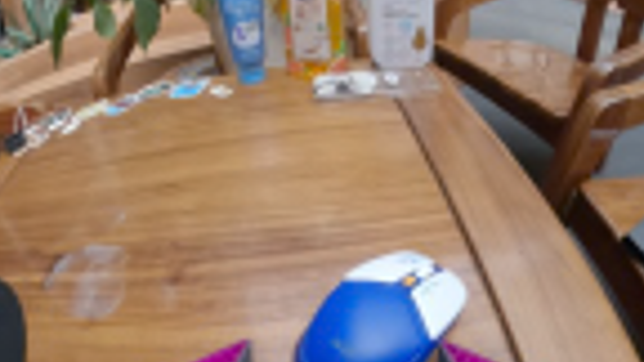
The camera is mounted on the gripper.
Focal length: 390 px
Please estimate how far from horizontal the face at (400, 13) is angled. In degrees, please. 89 degrees
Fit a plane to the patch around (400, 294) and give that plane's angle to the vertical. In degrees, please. 66 degrees
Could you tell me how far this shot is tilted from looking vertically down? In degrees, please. 53 degrees
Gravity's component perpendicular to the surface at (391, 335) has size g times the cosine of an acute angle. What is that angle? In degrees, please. 20 degrees
